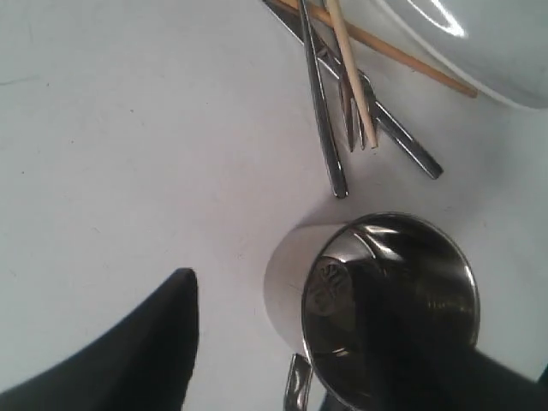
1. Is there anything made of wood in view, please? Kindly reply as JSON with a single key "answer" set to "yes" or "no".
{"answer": "yes"}
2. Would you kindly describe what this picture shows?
A shiny metal cup and some metal and wooden utensils lie on a pale surface near part of a white dish, with the dark fingers of a gripper at the bottom edge.
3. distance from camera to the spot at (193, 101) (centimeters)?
About 24.2 cm
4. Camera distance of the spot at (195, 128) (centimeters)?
About 24.1 cm
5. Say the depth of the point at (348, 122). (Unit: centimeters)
About 26.3 cm
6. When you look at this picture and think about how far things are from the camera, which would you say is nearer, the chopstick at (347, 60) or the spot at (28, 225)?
The spot at (28, 225)
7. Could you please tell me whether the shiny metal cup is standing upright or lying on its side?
The metal cup is lying on its side.
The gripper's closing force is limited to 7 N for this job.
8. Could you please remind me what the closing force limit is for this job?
7 N
